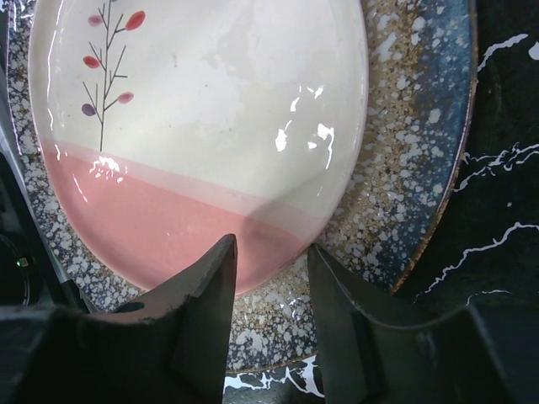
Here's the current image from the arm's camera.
Assuming the speckled grey plate located at (422,44) stays put, should the pink-cream plate located at (195,122) be carried down or up in the picture to reach it? -> up
Is the speckled grey plate located at (422,44) on the right-hand or left-hand side of the pink-cream plate located at (195,122) in this picture? -> right
